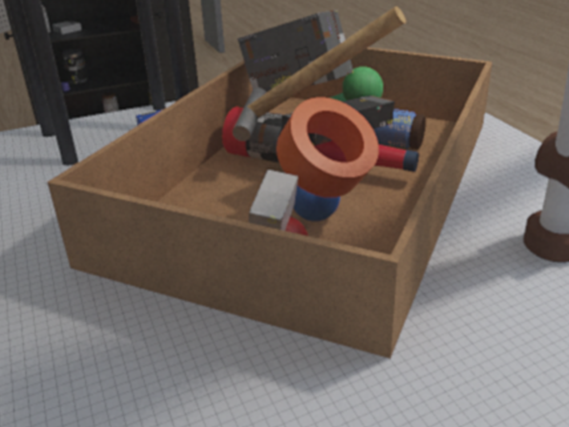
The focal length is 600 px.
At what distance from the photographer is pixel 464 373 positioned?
22.58 inches

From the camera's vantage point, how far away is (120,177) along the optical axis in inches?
30.62

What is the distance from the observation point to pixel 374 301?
56.5 centimetres

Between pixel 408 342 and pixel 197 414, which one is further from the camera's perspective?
pixel 408 342

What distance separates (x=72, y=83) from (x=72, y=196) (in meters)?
2.162

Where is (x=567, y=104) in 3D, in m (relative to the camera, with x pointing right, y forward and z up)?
(0.309, 0.623, 0.119)

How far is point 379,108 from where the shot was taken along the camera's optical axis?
858 millimetres

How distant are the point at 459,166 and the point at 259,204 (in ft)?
1.109

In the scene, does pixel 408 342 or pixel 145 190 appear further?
pixel 145 190

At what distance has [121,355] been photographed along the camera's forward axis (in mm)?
619

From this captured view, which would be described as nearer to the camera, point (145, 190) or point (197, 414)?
point (197, 414)

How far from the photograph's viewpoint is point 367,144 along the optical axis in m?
0.714

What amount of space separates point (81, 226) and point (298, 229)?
244mm

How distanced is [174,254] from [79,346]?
13.0 centimetres

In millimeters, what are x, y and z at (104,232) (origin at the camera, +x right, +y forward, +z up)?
(-199, 682, -20)

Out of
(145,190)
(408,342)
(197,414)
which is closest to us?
(197,414)

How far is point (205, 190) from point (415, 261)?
1.221 feet

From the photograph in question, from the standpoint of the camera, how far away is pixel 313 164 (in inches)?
26.32

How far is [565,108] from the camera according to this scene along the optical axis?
627 millimetres

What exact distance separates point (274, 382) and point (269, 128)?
434mm

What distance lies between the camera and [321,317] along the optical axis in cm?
60.6

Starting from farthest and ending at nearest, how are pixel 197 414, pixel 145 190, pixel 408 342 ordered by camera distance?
pixel 145 190 → pixel 408 342 → pixel 197 414

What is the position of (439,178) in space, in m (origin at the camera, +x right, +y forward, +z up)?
(0.177, 0.669, 0.039)
